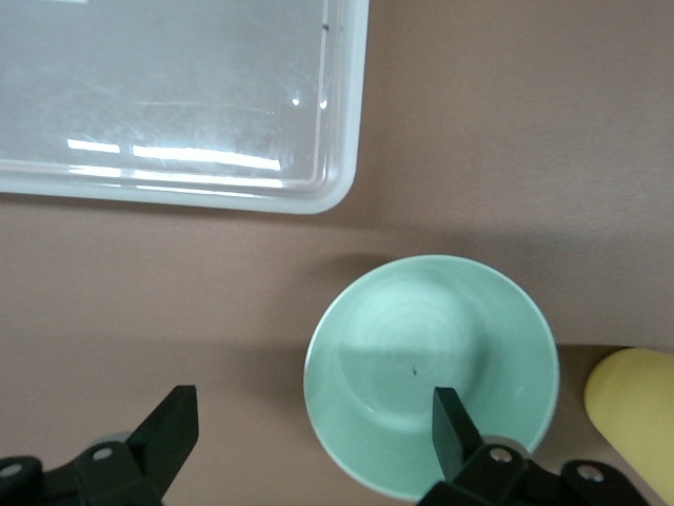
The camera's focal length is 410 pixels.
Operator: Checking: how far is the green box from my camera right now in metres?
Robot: This image doesn't seem to have a green box in it.
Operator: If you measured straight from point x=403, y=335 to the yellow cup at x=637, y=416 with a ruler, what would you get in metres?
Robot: About 0.121 meters, straight-line.
